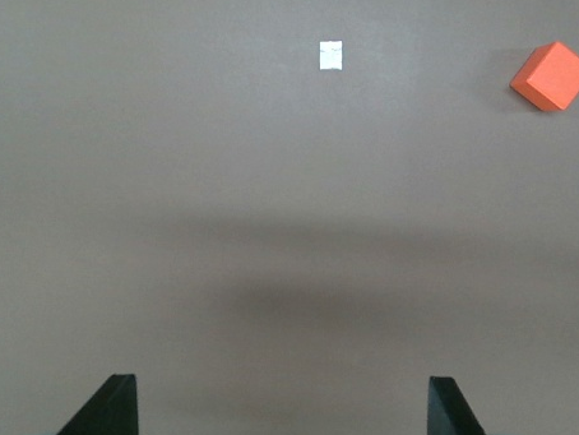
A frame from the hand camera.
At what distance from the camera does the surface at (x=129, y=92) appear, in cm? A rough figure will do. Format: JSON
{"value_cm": 55}
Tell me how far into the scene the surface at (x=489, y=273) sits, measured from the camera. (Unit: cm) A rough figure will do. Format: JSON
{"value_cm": 56}
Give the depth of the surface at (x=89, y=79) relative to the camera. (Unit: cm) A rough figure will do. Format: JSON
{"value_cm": 55}
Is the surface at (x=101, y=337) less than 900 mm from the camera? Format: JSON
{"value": true}
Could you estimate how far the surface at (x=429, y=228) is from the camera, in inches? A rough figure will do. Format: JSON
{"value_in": 22}
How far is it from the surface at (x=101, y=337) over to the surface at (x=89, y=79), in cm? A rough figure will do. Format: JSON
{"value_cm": 30}
